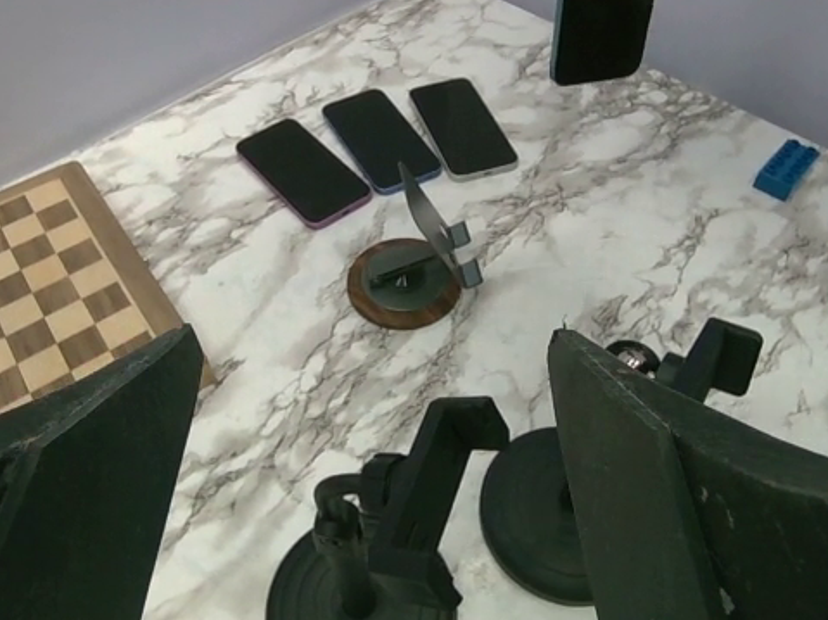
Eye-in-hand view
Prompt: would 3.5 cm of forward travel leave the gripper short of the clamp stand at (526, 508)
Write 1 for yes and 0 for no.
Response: 1

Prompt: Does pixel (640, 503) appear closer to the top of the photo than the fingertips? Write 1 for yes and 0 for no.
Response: 0.

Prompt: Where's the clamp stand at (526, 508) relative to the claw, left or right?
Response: The clamp stand at (526, 508)? right.

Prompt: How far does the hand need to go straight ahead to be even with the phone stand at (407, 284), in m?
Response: Something like 0.258 m.

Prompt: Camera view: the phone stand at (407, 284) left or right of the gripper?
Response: Right!

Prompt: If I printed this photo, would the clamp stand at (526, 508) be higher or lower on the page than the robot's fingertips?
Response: The clamp stand at (526, 508) is lower in the photo.

